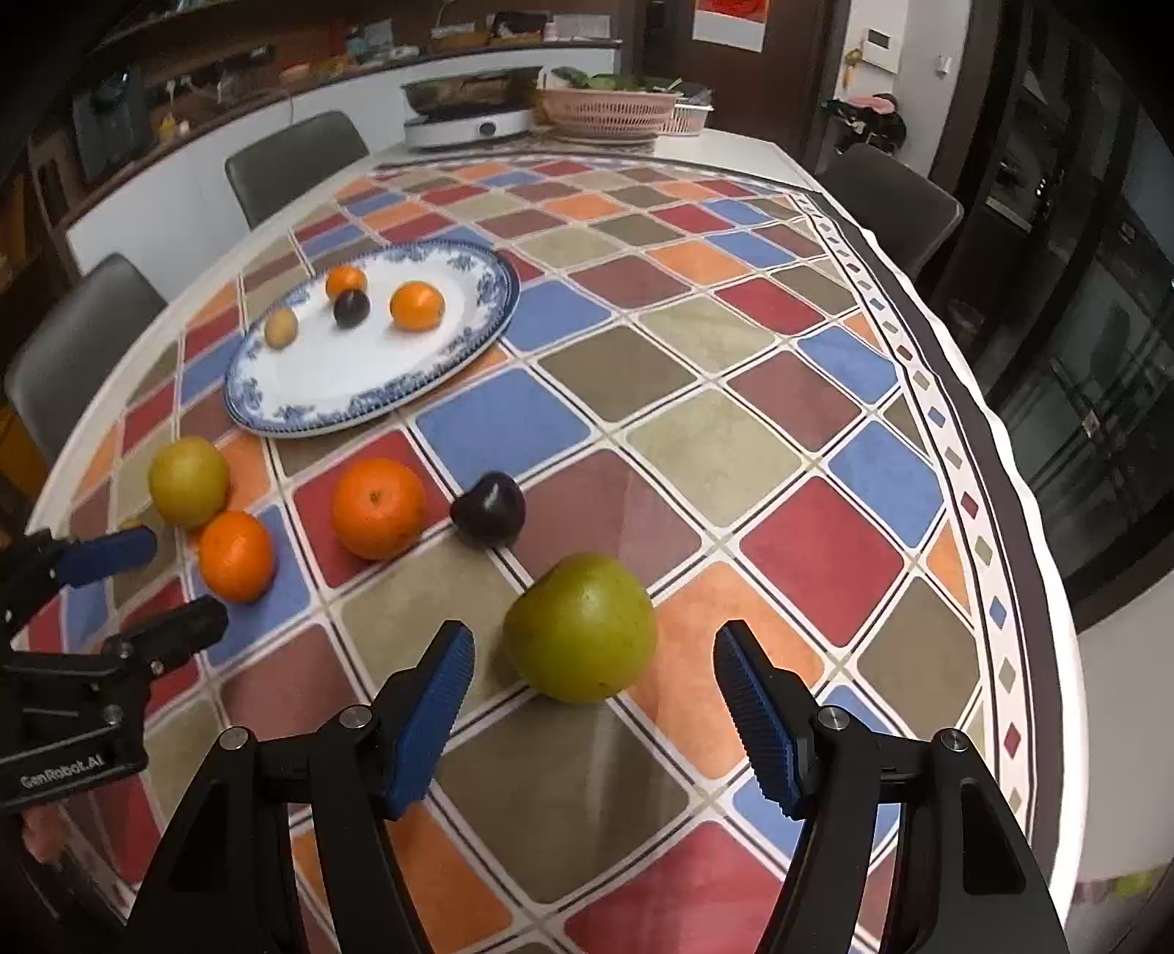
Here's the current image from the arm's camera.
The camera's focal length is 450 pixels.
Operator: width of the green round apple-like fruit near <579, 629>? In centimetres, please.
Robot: 4.7
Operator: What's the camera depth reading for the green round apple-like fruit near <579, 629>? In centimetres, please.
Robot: 12.3
